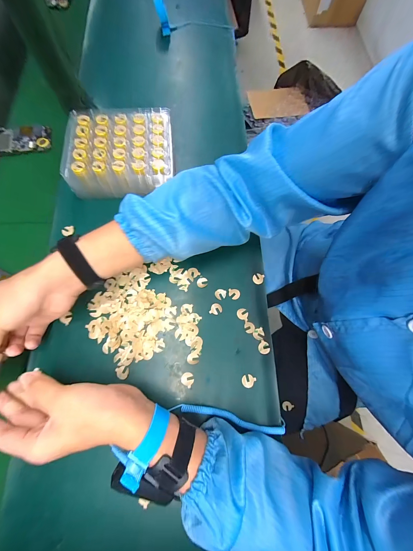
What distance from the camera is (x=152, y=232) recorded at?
271 mm

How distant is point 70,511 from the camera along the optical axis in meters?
0.271

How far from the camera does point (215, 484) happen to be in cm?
21.5

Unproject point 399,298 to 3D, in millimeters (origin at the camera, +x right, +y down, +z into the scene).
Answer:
(177, 22, 210)

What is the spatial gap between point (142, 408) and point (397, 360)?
10.37 inches

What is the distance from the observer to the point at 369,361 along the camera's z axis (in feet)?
0.797

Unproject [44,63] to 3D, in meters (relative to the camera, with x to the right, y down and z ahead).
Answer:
(-0.250, -0.324, 0.352)

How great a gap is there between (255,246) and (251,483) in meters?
0.308

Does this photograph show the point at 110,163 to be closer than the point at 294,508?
No

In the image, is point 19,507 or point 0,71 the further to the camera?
point 0,71

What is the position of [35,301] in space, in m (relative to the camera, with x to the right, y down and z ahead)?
(-0.194, 0.030, 0.250)

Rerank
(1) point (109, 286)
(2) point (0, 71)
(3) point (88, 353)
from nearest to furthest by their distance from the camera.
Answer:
(3) point (88, 353), (1) point (109, 286), (2) point (0, 71)

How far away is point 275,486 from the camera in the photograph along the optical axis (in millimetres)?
232

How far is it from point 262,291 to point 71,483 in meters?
0.380

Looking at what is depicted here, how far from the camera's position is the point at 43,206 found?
414 mm

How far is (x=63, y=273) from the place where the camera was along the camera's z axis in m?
0.258

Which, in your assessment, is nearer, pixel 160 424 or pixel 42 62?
pixel 160 424

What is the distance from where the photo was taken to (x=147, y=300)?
0.350 m

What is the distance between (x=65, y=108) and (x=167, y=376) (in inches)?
19.76

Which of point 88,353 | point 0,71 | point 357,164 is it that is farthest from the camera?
point 0,71

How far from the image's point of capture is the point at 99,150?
369 mm

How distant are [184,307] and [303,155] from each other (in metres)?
0.248

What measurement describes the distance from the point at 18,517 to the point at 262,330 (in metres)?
0.391
